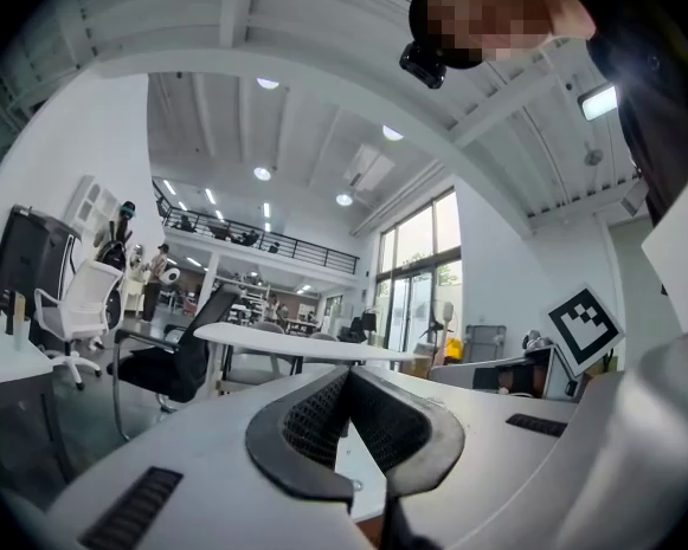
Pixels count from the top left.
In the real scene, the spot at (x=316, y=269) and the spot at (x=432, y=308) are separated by 4131 millimeters, point to point.
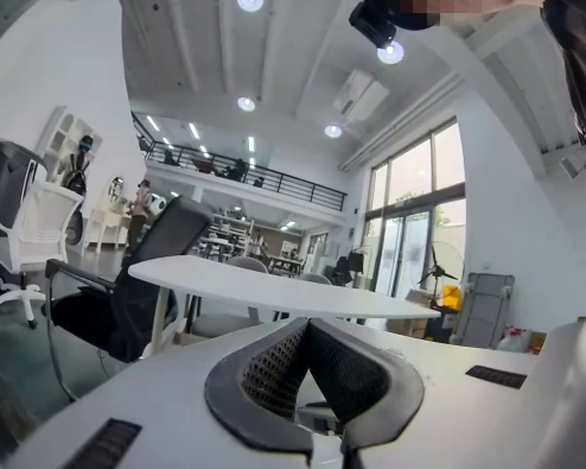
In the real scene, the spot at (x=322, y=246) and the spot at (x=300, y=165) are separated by 3158 millimeters, point to point.
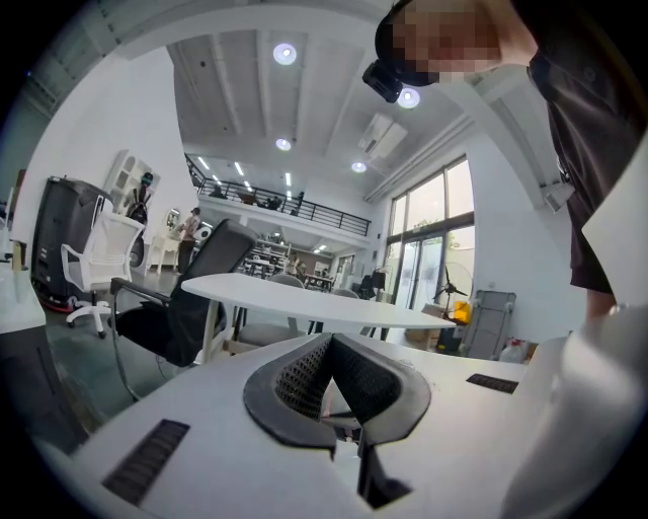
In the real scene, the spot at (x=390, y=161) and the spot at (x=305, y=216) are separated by 3882 millimeters, point to point.
